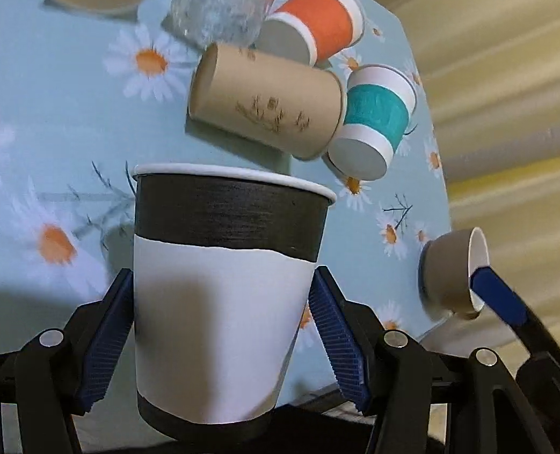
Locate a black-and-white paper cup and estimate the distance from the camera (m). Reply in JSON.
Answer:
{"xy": [225, 294], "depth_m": 0.090}

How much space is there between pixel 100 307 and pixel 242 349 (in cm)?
4.4

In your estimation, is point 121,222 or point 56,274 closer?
point 56,274

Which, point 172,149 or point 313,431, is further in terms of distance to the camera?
point 313,431

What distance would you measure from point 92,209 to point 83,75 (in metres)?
0.084

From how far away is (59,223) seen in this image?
14.7cm

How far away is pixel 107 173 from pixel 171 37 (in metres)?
0.115

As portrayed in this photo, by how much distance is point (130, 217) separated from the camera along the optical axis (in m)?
0.174

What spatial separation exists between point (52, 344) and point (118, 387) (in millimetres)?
115

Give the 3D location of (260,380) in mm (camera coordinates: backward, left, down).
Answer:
(-100, 5, 50)

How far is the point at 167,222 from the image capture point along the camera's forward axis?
8.8cm

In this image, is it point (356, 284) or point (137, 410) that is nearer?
point (137, 410)

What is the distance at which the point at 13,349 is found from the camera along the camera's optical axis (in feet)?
0.399

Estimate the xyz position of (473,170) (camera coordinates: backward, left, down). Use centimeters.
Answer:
(-80.4, -54.8, -13.8)

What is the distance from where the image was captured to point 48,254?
14.1 cm

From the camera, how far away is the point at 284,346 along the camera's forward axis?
106mm

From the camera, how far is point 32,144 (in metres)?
0.139

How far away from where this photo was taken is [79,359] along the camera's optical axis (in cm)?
6.6
